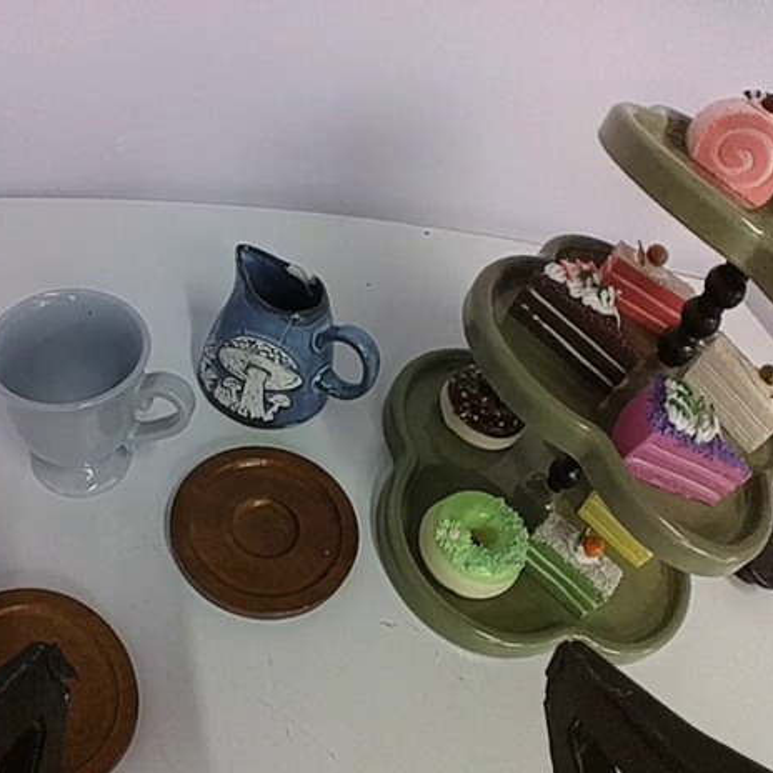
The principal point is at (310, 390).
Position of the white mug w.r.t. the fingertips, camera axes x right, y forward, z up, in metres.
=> (-0.140, 0.219, 0.054)
